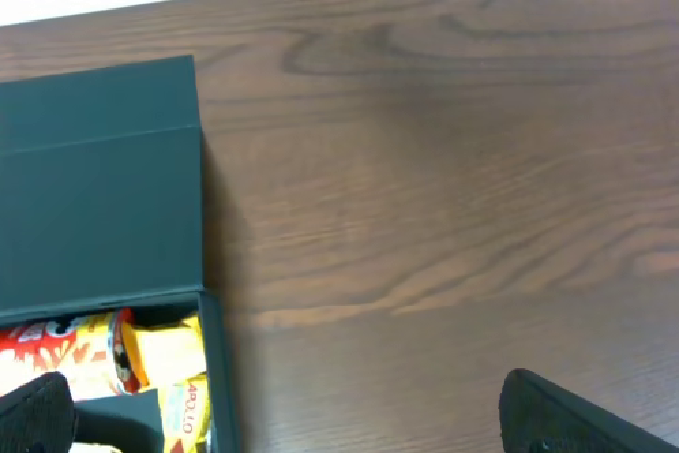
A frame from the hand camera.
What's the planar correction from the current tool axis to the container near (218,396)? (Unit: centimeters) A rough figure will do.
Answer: 5 left, 18 down
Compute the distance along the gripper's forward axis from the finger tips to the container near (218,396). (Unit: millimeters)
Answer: 191
